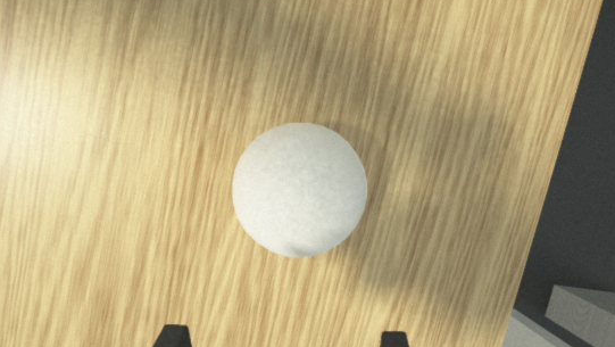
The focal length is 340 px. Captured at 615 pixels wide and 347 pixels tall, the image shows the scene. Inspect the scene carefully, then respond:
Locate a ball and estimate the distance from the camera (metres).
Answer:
[299, 189], 0.136 metres

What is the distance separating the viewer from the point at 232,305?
20.6 cm

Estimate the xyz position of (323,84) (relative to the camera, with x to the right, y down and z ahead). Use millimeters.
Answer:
(10, -53, 198)

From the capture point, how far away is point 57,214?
0.179 metres

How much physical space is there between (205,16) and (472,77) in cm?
17.0

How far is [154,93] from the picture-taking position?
0.180 metres

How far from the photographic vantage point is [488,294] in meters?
0.248

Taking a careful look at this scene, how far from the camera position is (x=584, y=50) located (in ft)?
0.769

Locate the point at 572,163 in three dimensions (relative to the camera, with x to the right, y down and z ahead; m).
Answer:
(1.084, -0.042, 1.310)

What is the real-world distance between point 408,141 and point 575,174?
1.521 metres

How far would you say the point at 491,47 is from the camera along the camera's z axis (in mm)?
218

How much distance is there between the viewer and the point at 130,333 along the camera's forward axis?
196 mm

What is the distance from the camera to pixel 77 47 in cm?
17.0

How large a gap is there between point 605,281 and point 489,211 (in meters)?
1.783
